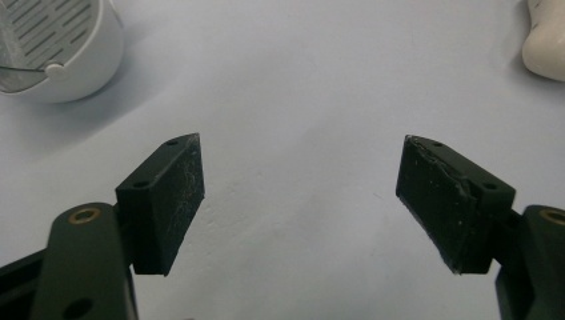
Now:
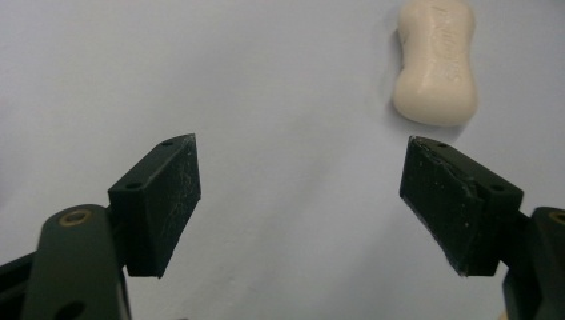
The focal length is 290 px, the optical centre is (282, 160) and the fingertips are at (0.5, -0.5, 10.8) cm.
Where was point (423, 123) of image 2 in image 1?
[554, 79]
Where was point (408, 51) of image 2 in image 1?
[540, 12]
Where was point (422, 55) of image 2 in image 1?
[559, 10]
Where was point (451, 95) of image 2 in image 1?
out of view
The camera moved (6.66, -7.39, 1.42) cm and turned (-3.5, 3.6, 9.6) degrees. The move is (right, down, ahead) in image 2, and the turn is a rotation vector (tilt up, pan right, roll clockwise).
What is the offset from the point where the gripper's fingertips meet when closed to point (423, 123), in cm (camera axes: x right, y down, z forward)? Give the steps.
Match in image 1: (554, 79)
Lens distortion: small
Without the rotation = (554, 79) rotated by (3.5, -3.6, -9.6) degrees = (510, 23)
Shift in y = 23 − 123 = -100 px
Pixels from centre = 23 − 160 = -137 px
Depth = (focal length × move down − pixels from centre × move ahead) ÷ shift = (290 × (-7.39) − (-137) × 1.42) ÷ (-100) = (-2143.1 − (-194.54)) ÷ (-100) = -1948.56 ÷ (-100) = 19.5 cm
Right of the camera = (x − centre x) × depth ÷ focal length = (423 − 282) × 19.5 ÷ 290 = 9.5 cm
Down from the camera = (y − centre y) × depth ÷ focal length = (123 − 160) × 19.5 ÷ 290 = -2.5 cm
Offset = (right, down, depth) − fingertips = (9.5, -2.5, 19.5) − (0.5, -0.5, 10.8) = (9.0, -2.0, 8.7) cm
If I closed now, would that point be between the fingertips? no
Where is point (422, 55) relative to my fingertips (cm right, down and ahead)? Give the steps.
Match in image 1: (559, 10)
Lens distortion: small
Without the rotation = (559, 10) rotated by (3.5, -3.6, -9.6) degrees = (507, -47)
Shift in y = -47 − 55 = -102 px
Pixels from centre = -47 − 160 = -207 px
Depth = (focal length × move down − pixels from centre × move ahead) ÷ shift = (290 × (-7.39) − (-207) × 1.42) ÷ (-102) = (-2143.1 − (-293.94)) ÷ (-102) = -1849.16 ÷ (-102) = 18.1 cm
Right of the camera = (x − centre x) × depth ÷ focal length = (422 − 282) × 18.1 ÷ 290 = 8.7 cm
Down from the camera = (y − centre y) × depth ÷ focal length = (55 − 160) × 18.1 ÷ 290 = -6.6 cm
Offset = (right, down, depth) − fingertips = (8.7, -6.6, 18.1) − (0.5, -0.5, 10.8) = (8.2, -6.1, 7.3) cm
If I closed now, would that point be between the fingertips? no
